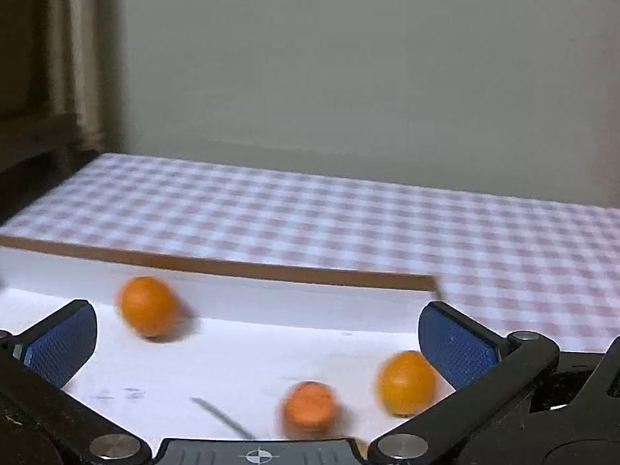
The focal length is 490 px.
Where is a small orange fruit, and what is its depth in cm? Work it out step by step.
Pixel: (148, 303)
Edge pixels: (126, 284), (173, 331)
Size in pixels = √((173 - 126)² + (331 - 284)²) = 66 px
Physical size ≈ 4.1 cm
Distance from the camera = focal length × physical size / size in pixels = 490 × 4.1 / 66 = 30.4 cm
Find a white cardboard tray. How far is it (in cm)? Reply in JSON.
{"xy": [268, 330], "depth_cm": 30.9}
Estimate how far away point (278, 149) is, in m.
0.638
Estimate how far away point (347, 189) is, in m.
0.548
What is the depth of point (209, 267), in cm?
30.7
